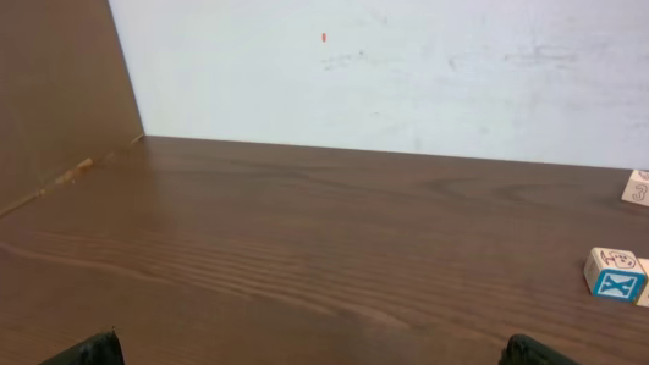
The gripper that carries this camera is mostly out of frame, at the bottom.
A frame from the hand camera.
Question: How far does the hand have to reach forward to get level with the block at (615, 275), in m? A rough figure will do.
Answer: ~0.19 m.

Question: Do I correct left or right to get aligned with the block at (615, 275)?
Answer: Right.

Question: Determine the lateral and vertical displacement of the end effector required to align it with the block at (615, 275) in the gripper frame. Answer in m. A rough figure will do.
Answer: Right by 0.25 m, down by 0.11 m.

